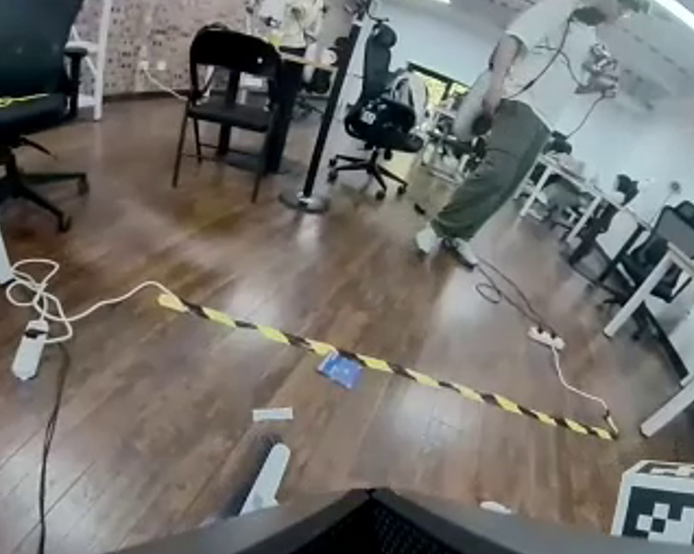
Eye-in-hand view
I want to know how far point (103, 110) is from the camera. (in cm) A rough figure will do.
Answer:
The distance from the camera to point (103, 110) is 262 cm.
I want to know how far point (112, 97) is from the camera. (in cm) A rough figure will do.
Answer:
Point (112, 97) appears at a camera distance of 288 cm.
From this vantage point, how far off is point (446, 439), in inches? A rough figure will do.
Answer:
Point (446, 439) sits 34 in from the camera.
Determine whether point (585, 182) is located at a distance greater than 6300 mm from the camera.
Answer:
No
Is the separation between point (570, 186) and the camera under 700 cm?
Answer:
Yes
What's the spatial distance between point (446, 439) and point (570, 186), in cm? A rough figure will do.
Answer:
The 3D distance between point (446, 439) and point (570, 186) comes to 424 cm.
